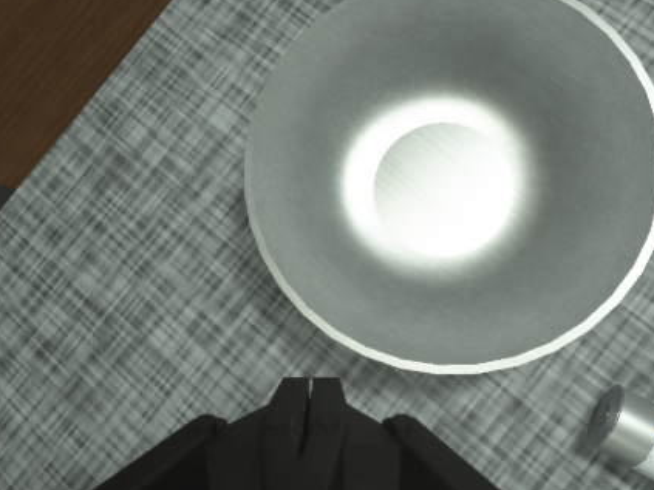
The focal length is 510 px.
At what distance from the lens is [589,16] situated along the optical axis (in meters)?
0.182

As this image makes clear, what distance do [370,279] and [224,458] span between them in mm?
123

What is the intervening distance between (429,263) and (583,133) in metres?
0.082

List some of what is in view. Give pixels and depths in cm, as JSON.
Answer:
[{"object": "bowl", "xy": [456, 170], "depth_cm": 22.7}]

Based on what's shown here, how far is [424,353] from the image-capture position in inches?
7.33

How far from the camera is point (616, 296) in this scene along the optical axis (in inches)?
6.60

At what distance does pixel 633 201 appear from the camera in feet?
0.597

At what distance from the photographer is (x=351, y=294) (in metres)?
0.210

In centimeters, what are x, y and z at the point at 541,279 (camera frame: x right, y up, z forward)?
(8.6, -1.4, 20.1)

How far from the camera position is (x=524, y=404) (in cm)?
21.3

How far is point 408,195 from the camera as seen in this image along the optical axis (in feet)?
0.754

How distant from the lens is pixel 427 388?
221 millimetres

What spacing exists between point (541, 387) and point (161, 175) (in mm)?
202

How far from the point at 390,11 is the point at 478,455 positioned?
188 millimetres

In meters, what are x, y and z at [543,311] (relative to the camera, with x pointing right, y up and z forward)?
(0.081, -0.025, 0.190)
